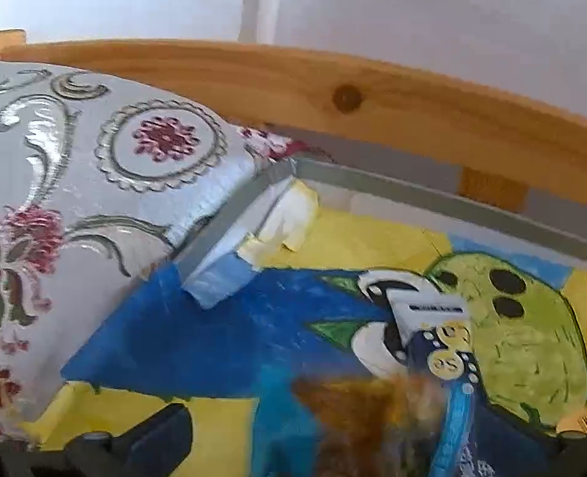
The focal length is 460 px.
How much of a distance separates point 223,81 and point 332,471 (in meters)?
0.267

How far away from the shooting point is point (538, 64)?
29.4cm

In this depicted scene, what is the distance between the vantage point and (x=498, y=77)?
31.0cm

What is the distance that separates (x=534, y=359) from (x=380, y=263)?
10.7 cm

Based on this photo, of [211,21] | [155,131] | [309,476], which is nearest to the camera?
[309,476]

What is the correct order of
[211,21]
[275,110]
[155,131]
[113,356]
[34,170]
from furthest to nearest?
[211,21], [275,110], [155,131], [34,170], [113,356]

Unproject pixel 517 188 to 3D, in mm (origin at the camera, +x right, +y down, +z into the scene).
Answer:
(144, -36, 274)

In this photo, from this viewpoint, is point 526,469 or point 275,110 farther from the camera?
point 275,110

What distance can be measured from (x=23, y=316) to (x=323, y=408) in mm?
136

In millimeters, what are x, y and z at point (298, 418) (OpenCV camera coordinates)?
(1, 68, 164)

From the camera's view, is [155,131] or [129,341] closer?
[129,341]

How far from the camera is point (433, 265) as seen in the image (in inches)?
10.85

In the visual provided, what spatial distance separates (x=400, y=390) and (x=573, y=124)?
0.197m

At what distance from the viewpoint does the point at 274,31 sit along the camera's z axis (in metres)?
0.357

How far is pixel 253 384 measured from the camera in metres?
0.195

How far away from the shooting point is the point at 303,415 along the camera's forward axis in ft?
0.550

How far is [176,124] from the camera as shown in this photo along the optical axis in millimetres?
261

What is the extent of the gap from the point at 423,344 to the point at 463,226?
0.380 ft

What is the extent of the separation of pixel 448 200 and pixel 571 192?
8.4 cm

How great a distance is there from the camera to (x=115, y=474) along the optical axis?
0.243ft

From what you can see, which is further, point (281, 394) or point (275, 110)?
point (275, 110)

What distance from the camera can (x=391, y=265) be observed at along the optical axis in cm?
27.4

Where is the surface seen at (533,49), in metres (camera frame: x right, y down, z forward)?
(0.174, -0.148, 0.291)
